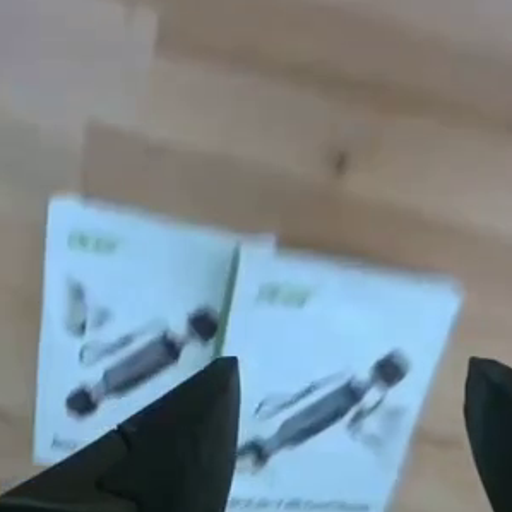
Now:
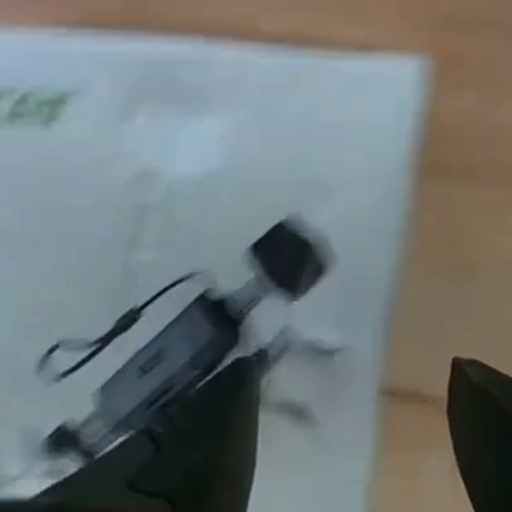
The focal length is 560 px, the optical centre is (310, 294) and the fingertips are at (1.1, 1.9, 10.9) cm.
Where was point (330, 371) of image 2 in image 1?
[394, 422]
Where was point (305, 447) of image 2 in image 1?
[371, 457]
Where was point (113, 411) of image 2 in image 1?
[283, 435]
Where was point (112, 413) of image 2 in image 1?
[282, 436]
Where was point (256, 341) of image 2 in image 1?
[364, 406]
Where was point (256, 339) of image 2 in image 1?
[364, 405]
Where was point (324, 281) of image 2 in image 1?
[403, 380]
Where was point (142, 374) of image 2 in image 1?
[304, 418]
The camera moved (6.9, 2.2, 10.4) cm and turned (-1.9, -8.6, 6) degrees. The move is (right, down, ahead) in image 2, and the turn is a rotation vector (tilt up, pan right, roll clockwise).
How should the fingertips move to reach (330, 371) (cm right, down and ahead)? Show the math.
Same point in image 1: (394, 422)
Lens distortion: small
Corrected for the turn = (394, 422) rotated by (1.9, 8.6, -6) degrees = (494, 393)
Disparity in x = 494 - 330 = 164 px
Pixels from centre = 494 - 310 = 184 px
Depth = (focal length * move right - pixels from centre * move ahead) / disparity = (560 * 6.9 - 184 * 10.4) / 164 = (3864 - 1913.6) / 164 = 1950.4 / 164 = 11.9 cm
Right of the camera = (x - centre x) * depth / focal length = (330 - 310) * 11.9 / 560 = 0.4 cm
Down from the camera = (y - centre y) * depth / focal length = (371 - 294) * 11.9 / 560 = 1.6 cm
From the fingertips = (right, down, depth) - fingertips = (0.4, 1.6, 11.9) - (1.1, 1.9, 10.9) = (-0.7, -0.3, 1.0) cm
If I closed now, would that point be between the fingertips? maybe
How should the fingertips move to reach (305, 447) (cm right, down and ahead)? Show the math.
Same point in image 1: (371, 457)
Lens distortion: small
Corrected for the turn = (371, 457) rotated by (1.9, 8.6, -6) degrees = (473, 430)
Disparity in x = 473 - 305 = 168 px
Pixels from centre = 473 - 310 = 163 px
Depth = (focal length * move right - pixels from centre * move ahead) / disparity = (560 * 6.9 - 163 * 10.4) / 168 = (3864 - 1695.2) / 168 = 2168.8 / 168 = 12.9 cm
Right of the camera = (x - centre x) * depth / focal length = (305 - 310) * 12.9 / 560 = -0.1 cm
Down from the camera = (y - centre y) * depth / focal length = (447 - 294) * 12.9 / 560 = 3.5 cm
From the fingertips = (right, down, depth) - fingertips = (-0.1, 3.5, 12.9) - (1.1, 1.9, 10.9) = (-1.2, 1.6, 2.0) cm
If I closed now, would that point be between the fingertips? no
